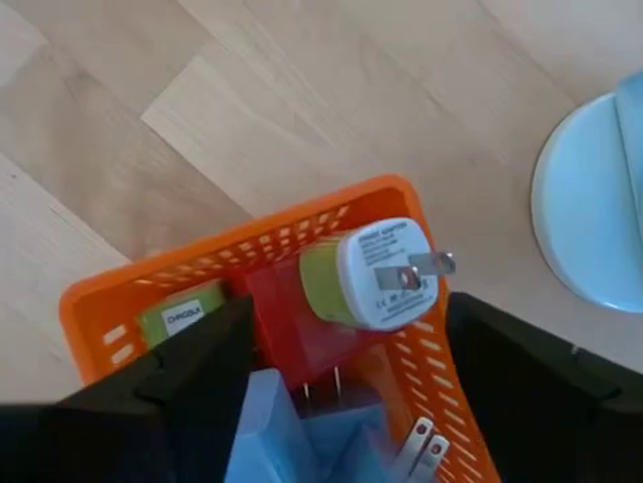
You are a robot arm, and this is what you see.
| the point at (283, 187) distance to camera (inches) | 7.4 |
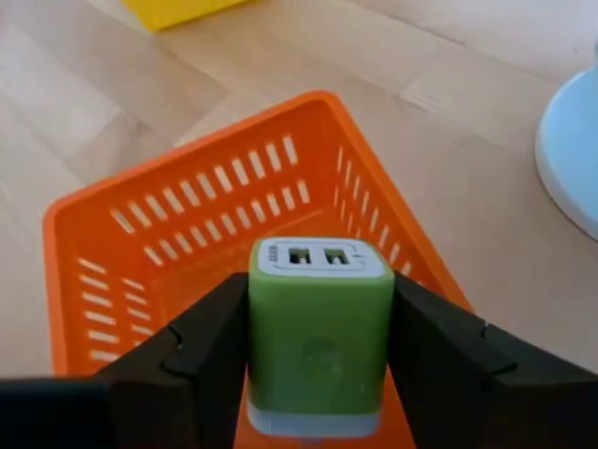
| the orange bin @ (126, 248) distance to camera (inches) | 6.5 |
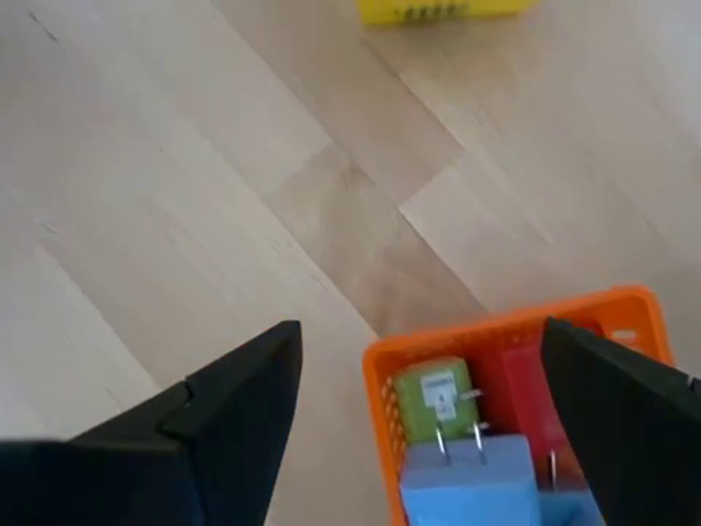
| the orange bin @ (504, 344) distance to camera (inches) | 7.3 |
